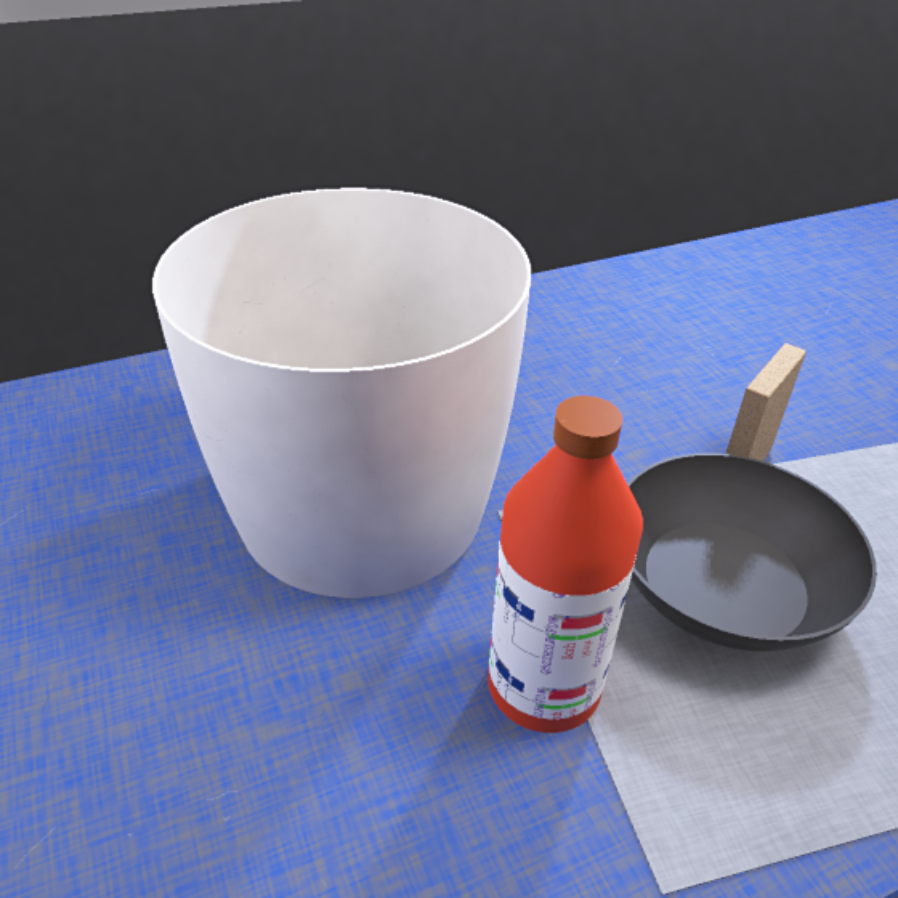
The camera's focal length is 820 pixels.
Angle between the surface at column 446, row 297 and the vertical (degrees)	4°
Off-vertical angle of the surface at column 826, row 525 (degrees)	27°
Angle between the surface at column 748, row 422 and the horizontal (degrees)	90°
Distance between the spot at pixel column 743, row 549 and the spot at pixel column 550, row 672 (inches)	8.5 inches
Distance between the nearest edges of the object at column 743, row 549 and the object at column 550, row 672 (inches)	1.3 inches
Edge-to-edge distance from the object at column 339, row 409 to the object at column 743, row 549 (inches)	3.3 inches
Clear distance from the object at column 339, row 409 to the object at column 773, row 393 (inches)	6.5 inches
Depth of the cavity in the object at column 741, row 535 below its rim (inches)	1.7 inches
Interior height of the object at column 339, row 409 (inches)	7.7 inches
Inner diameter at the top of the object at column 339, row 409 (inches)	8.6 inches
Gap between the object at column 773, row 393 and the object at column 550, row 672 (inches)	7.6 inches
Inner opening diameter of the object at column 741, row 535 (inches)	6.3 inches
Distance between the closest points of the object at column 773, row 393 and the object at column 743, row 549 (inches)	0.4 inches
